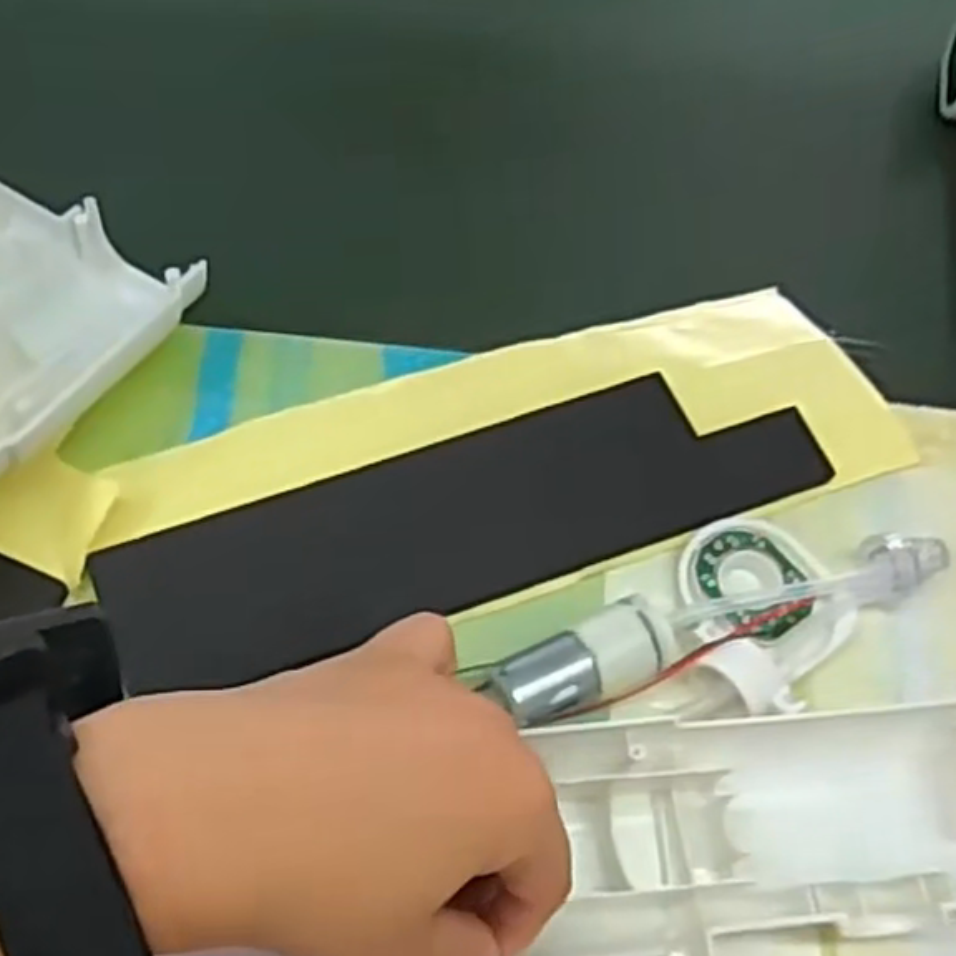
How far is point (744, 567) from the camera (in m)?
0.364
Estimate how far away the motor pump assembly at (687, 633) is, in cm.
35.7
